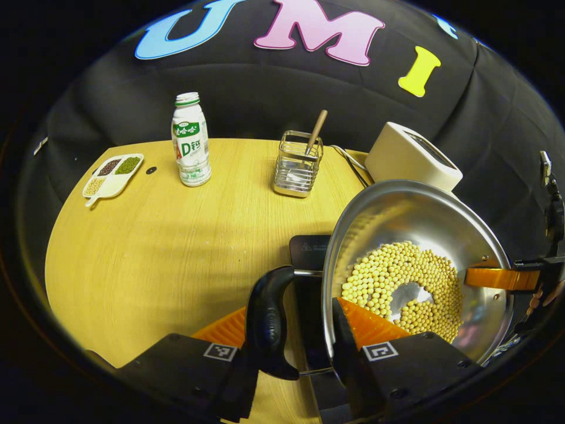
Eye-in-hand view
Prompt: From the camera, how far is the milk bottle seen at [190, 141]?
Options: 6.7 in | 10.6 in
Response: 10.6 in

Prompt: From the camera, how far is the black induction cooktop seen at [308, 250]?
Options: 8.8 in | 14.3 in
Response: 8.8 in

Prompt: From the camera, how far is the steel pot seen at [395, 215]?
Options: 8.0 in | 1.0 in | 2.0 in | 4.0 in
Response: 8.0 in

Prompt: From the camera, how far is point [309, 85]?
Options: 25.3 in | 17.6 in | 36.3 in
Response: 17.6 in

Prompt: From the camera, how far is point [286, 108]?
Options: 39.2 in | 78.2 in | 19.7 in | 9.9 in
Response: 19.7 in

Prompt: From the camera, how far is point [211, 232]?
Options: 11.1 in | 3.1 in | 5.9 in
Response: 11.1 in

Prompt: Distance of point [455, 209] from the lens?
Options: 2.1 in | 7.1 in | 3.8 in
Response: 7.1 in

Prompt: If I'm looking through this camera, how far away is point [309, 181]?
Options: 74.0 in | 41.8 in | 23.6 in | 13.3 in
Response: 13.3 in

